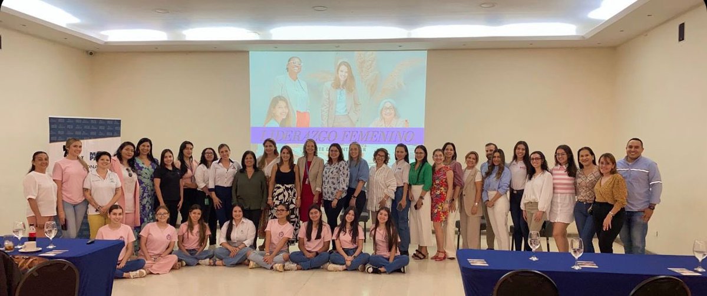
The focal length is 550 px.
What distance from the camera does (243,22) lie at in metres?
7.42

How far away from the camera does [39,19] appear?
677 cm

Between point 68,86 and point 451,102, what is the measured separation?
19.3 feet

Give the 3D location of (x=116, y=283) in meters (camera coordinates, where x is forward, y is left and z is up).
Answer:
(5.21, 2.25, -1.28)

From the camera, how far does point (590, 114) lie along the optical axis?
8.24 meters

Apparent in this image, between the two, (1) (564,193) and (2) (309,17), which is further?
(2) (309,17)

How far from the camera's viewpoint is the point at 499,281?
110 inches

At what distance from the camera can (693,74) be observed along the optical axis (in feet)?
19.0

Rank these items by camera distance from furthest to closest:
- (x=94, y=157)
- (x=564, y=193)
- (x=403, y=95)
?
(x=403, y=95) > (x=94, y=157) > (x=564, y=193)

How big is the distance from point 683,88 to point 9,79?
26.7 feet

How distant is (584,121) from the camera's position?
27.1 ft

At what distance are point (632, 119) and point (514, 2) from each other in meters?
2.66

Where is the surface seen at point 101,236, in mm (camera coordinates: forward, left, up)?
(5184, 2377, -829)

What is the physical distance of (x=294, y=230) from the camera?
20.7 ft

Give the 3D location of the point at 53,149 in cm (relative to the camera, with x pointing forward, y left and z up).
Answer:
(672, 366, -2)

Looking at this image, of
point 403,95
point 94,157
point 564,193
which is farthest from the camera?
point 403,95

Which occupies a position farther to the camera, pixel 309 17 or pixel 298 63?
pixel 298 63

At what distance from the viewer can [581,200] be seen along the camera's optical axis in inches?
207

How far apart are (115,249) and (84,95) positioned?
18.8ft

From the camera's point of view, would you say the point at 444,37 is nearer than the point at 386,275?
No

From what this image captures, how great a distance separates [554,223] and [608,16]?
3.01 meters

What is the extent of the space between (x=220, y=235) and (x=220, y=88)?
3.49 meters

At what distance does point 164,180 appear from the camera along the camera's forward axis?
6270mm
